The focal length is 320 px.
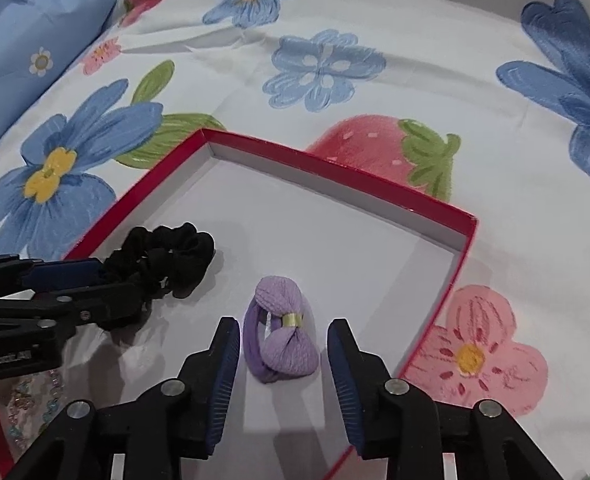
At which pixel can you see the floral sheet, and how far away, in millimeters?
(456, 42), 231 millimeters

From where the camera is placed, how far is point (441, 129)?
19.6 cm

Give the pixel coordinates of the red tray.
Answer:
(462, 251)

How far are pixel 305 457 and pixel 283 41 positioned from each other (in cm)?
33.4

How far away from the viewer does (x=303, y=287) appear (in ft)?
0.558

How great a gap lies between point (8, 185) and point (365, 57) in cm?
44.0

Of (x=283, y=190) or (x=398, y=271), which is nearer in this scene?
(x=398, y=271)

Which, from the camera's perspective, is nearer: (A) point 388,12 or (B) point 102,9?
(A) point 388,12

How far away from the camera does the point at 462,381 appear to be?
126 mm

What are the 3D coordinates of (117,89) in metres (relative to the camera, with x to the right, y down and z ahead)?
(-0.218, -0.189, 0.324)

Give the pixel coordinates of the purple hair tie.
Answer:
[281,337]

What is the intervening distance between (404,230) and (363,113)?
0.338 ft

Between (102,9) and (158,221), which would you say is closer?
(158,221)

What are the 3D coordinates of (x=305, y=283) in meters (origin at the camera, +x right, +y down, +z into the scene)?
(0.006, 0.023, 0.171)

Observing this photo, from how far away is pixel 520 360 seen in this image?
12.2 centimetres

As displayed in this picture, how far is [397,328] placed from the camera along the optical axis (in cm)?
14.6

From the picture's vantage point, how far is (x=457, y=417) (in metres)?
0.071

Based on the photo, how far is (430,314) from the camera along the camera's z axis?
14.5 cm

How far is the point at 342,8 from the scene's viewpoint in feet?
0.878

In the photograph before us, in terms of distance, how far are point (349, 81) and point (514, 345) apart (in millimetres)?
232
